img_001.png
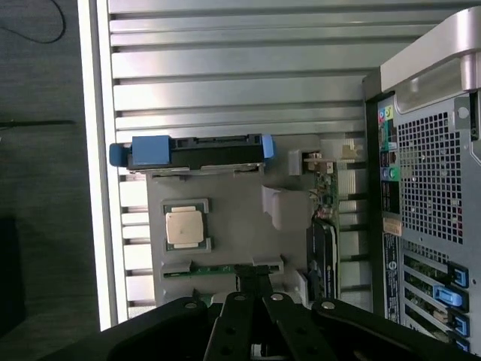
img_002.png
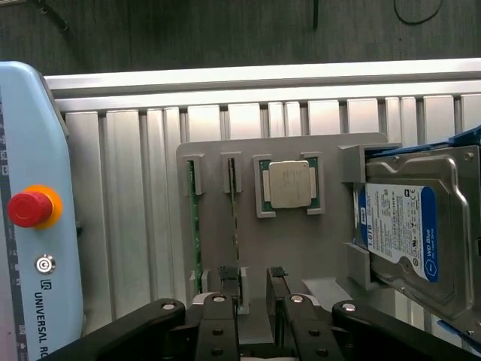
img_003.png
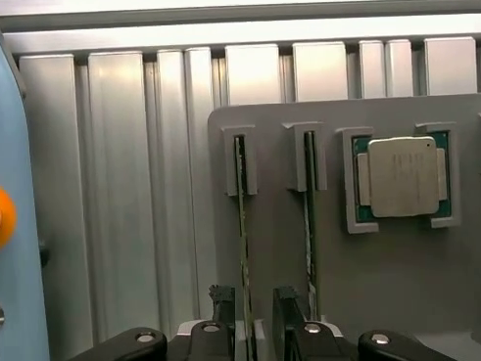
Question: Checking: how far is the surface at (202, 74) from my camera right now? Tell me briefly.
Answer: Its depth is about 225 millimeters.

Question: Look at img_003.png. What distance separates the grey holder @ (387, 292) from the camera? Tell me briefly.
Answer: The depth is 225 millimeters.

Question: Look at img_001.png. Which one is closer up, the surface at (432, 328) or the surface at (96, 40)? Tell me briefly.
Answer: The surface at (432, 328) is in front.

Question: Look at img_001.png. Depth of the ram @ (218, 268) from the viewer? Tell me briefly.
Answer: Approximately 357 millimeters.

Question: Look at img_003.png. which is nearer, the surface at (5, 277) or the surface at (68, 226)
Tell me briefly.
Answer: The surface at (5, 277) is nearer.

